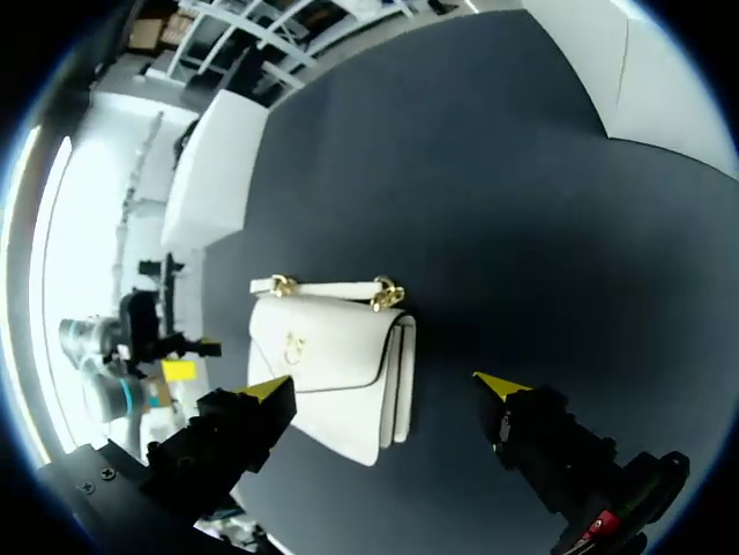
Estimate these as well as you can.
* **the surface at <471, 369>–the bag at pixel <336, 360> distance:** 11.2 cm
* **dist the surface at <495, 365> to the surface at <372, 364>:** 10.0 cm
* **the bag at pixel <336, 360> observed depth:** 18.9 cm
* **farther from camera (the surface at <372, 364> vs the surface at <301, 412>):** the surface at <301, 412>
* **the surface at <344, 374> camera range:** 18.4 cm
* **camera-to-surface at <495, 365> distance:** 17.7 cm
